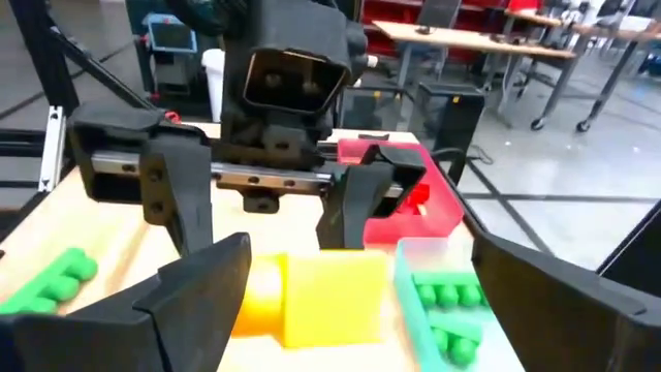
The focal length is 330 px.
### The yellow block at (334, 279) less wide than 90 mm?
Yes.

### Camera-to-green block at (54, 287) range in mm?
382 mm.

### Camera distance of the yellow block at (334, 279) in mm?
116 mm.

### Could you tell me how far apart the yellow block at (334, 279) and the green block at (54, 287) really are in mm?
427 mm.

